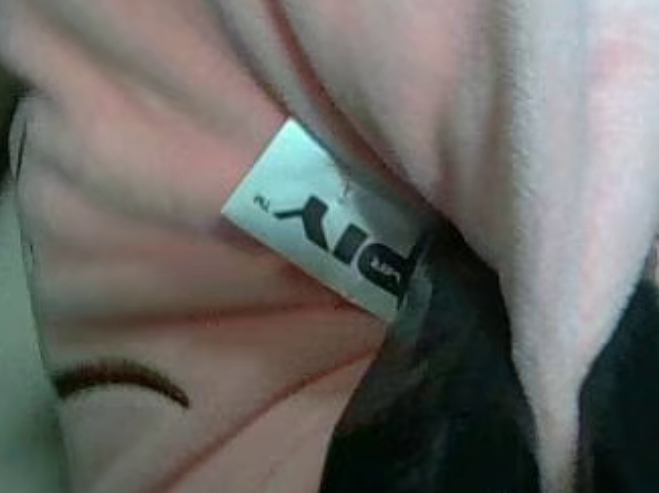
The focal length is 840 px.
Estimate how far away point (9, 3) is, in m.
0.120
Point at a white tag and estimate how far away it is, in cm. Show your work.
Location: (297, 199)
Edge pixels: (304, 268), (360, 185)
Apparent size = sqrt((360 - 304)**2 + (268 - 185)**2) = 100 px
True size ~ 1.3 cm
Distance = focal length * true size / apparent size = 840 * 1.3 / 100 = 10.9 cm
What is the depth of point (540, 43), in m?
0.073
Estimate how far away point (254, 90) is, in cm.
10.7
